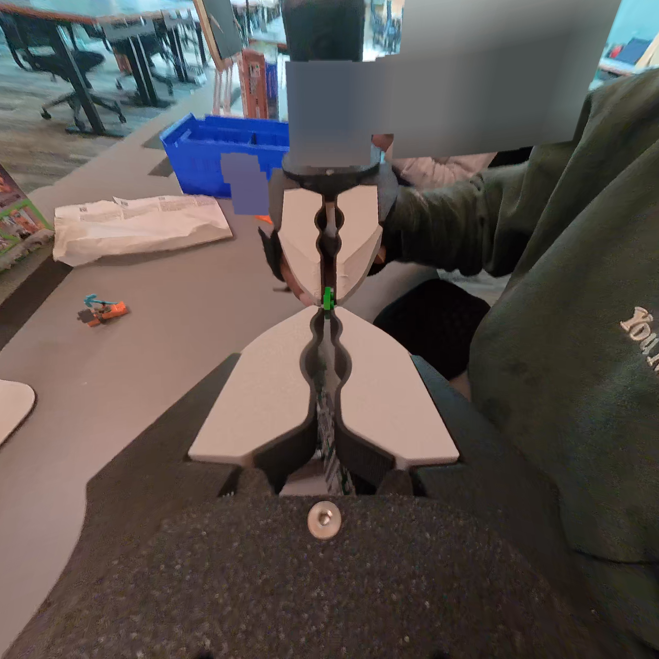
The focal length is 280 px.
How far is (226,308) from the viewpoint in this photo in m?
0.386

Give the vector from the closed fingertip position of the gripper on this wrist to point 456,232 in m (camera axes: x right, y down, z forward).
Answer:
(0.153, -0.107, 0.186)

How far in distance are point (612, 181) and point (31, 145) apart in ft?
12.044

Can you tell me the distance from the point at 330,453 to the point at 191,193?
591mm

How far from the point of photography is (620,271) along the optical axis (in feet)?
0.667

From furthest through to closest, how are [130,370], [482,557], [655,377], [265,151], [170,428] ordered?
[265,151] → [130,370] → [655,377] → [170,428] → [482,557]

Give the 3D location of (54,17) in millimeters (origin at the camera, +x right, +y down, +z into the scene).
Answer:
(-1908, -2166, 1918)

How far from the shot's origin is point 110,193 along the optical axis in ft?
1.865

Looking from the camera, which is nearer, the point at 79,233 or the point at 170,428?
the point at 170,428

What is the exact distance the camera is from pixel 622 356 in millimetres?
190

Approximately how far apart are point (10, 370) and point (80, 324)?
77mm

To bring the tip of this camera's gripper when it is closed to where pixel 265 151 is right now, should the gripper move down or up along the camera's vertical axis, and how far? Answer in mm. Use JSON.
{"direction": "up", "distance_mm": 326}

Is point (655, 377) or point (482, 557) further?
point (655, 377)

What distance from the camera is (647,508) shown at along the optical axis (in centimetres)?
16.2

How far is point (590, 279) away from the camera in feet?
0.719

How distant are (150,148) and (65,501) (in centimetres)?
86.0

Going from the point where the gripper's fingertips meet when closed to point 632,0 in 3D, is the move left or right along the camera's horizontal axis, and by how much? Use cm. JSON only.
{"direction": "right", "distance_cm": 369.5}

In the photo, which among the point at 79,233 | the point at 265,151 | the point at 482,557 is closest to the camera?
the point at 482,557

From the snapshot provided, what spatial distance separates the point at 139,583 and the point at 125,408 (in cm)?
30.6

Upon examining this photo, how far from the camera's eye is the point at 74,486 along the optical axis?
0.780ft

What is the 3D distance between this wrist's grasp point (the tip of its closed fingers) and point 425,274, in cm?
37.2

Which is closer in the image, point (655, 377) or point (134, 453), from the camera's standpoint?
point (134, 453)

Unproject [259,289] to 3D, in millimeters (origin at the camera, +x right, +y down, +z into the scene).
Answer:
(-105, -60, 415)

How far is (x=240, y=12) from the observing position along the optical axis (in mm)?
4156

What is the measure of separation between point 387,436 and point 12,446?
1.196 ft

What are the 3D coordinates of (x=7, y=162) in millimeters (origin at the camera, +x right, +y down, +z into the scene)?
(-2397, -1240, 2058)

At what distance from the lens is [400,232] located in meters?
0.307
